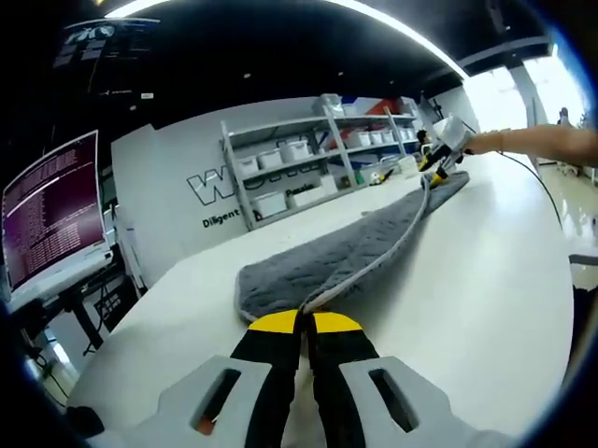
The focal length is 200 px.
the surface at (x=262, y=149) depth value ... 9.2 ft
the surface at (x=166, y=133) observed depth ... 7.2 ft
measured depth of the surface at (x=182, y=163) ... 7.6 ft
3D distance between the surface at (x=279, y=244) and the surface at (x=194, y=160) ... 8.4 ft
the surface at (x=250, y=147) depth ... 9.0 ft
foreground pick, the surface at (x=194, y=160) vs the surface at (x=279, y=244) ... the surface at (x=279, y=244)
